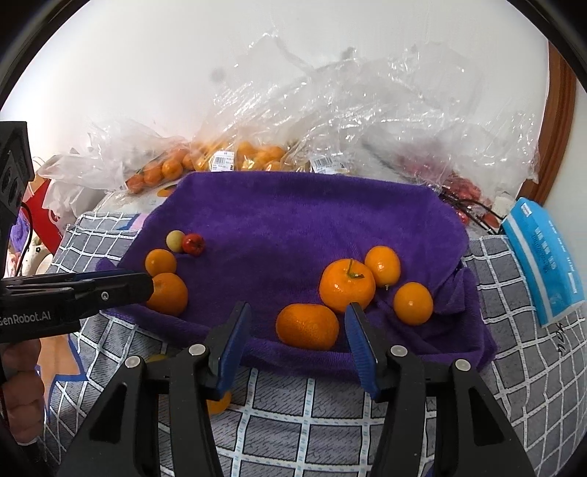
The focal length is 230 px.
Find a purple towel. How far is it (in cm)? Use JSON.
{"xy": [272, 230], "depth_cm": 24.3}
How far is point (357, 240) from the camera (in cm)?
22.8
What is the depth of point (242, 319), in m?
0.10
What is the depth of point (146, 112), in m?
0.35
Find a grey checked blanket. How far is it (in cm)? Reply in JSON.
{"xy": [280, 426], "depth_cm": 12.1}
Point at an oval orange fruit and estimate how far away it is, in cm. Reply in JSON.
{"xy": [306, 327], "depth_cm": 13.6}
